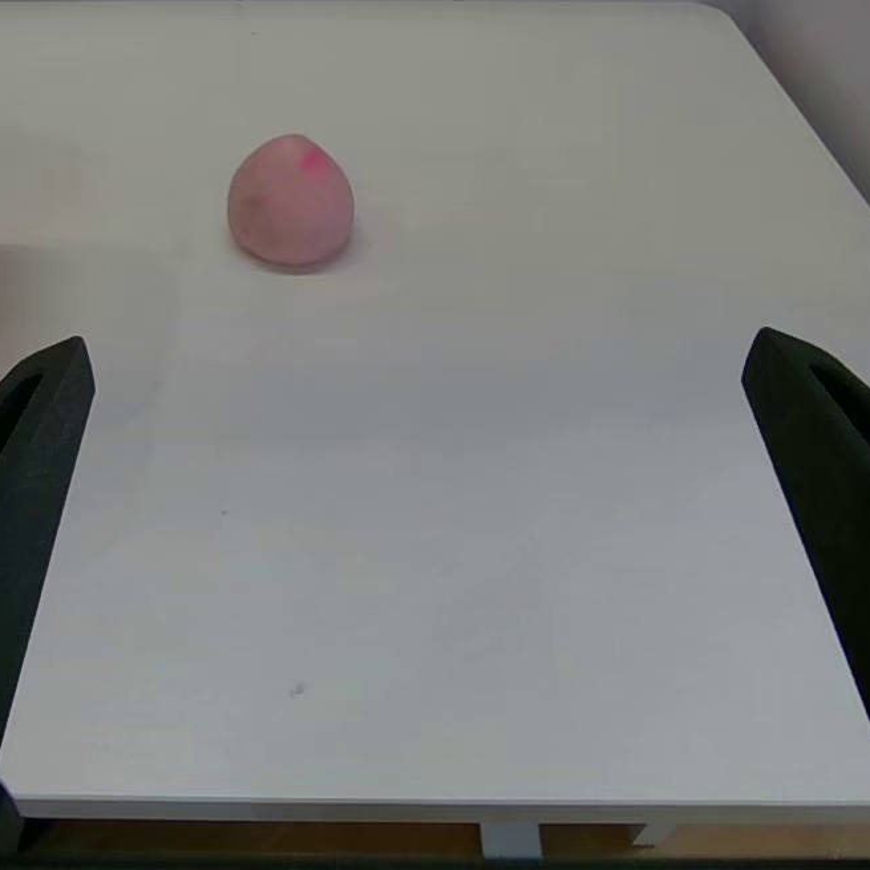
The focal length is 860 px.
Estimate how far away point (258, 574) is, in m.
0.29
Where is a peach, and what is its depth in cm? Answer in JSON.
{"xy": [290, 202], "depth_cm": 39.1}
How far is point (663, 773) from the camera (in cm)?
23.9
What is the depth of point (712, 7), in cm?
64.3
